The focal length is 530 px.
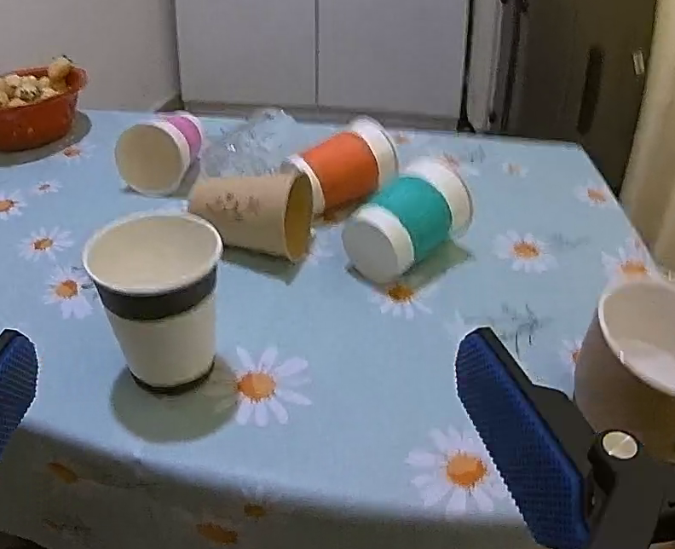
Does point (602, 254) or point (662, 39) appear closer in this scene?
point (602, 254)

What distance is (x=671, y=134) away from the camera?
1044 mm

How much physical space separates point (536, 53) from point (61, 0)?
1.177m

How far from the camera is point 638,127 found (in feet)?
3.819

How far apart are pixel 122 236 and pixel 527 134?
3.889 feet

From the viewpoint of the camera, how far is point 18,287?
14.15 inches

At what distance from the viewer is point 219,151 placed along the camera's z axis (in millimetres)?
458

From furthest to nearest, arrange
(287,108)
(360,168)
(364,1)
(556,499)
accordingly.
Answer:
1. (287,108)
2. (364,1)
3. (360,168)
4. (556,499)

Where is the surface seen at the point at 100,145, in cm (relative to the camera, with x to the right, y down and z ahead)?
(-28.9, -15.5, 58.2)

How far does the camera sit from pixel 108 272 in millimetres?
267

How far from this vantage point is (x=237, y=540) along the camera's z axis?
0.951ft

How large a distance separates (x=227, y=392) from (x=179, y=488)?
67 millimetres

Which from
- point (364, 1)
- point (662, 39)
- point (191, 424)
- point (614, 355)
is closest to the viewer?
point (614, 355)

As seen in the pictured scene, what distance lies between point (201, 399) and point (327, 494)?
0.096 m

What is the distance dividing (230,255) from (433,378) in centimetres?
19.4

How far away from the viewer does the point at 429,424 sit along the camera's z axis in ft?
0.968

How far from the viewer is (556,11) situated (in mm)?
1043

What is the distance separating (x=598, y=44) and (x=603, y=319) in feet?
3.518

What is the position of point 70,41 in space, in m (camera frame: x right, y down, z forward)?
(-0.666, -0.581, 1.100)

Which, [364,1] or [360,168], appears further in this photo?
[364,1]

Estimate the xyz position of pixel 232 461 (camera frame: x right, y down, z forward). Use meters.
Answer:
(-0.052, 0.102, 0.266)

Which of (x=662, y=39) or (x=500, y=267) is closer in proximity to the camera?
(x=500, y=267)

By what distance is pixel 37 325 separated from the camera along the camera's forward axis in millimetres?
330
